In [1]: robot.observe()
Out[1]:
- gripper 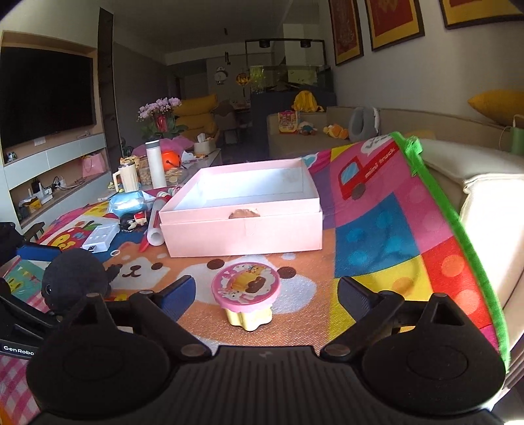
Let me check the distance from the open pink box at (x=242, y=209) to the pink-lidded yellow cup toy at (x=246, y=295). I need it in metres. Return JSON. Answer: {"result_m": 0.120}
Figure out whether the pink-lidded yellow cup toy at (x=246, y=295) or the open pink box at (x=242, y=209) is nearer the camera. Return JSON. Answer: {"result": "pink-lidded yellow cup toy"}
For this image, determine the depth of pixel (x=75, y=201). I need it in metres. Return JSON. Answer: {"result_m": 1.967}
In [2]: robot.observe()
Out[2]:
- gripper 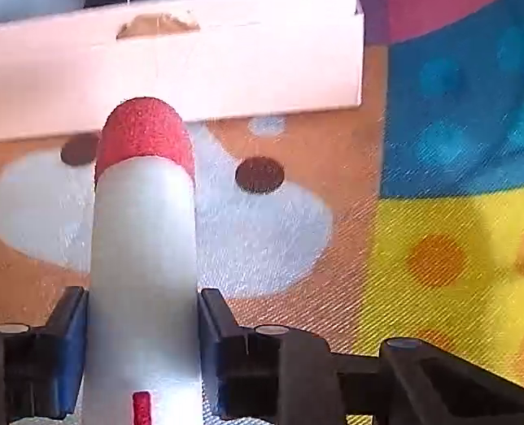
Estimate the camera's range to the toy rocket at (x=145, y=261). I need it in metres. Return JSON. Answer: {"result_m": 0.132}
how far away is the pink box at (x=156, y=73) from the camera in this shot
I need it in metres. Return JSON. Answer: {"result_m": 0.266}
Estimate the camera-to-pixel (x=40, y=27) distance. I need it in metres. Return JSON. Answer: {"result_m": 0.242}
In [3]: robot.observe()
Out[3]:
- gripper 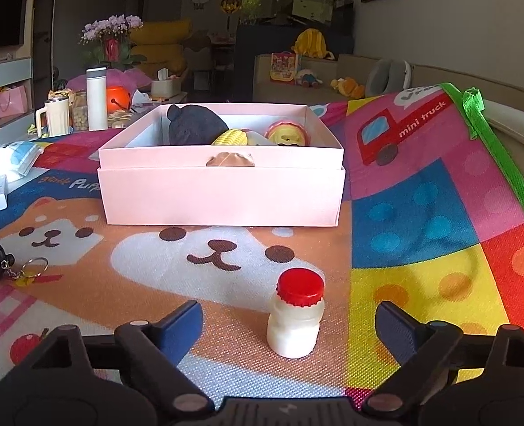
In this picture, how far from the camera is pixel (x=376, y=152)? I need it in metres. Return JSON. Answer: {"result_m": 0.338}
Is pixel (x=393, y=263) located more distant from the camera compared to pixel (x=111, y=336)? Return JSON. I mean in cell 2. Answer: {"result": true}
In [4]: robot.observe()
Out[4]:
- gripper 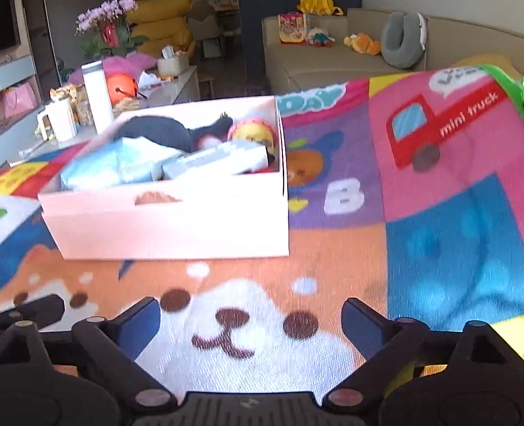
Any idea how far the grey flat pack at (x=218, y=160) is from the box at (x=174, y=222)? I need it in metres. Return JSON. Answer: {"result_m": 0.059}
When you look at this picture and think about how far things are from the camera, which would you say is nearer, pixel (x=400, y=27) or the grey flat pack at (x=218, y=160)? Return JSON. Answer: {"result": "grey flat pack at (x=218, y=160)"}
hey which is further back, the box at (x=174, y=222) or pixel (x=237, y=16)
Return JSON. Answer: {"result": "pixel (x=237, y=16)"}
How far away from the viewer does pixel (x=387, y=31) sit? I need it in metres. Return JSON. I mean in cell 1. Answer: {"result_m": 1.223}
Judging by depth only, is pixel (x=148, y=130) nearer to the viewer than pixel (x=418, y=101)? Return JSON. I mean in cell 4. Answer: {"result": false}
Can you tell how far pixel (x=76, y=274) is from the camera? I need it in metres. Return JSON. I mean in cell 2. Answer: {"result_m": 0.241}
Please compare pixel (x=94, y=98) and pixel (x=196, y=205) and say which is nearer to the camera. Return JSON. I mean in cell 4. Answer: {"result": "pixel (x=196, y=205)"}
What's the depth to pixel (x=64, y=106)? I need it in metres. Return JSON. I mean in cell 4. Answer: {"result_m": 0.847}
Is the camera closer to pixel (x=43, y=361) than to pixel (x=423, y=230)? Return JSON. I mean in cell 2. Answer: {"result": true}
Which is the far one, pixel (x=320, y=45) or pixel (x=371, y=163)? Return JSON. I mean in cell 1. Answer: {"result": "pixel (x=320, y=45)"}
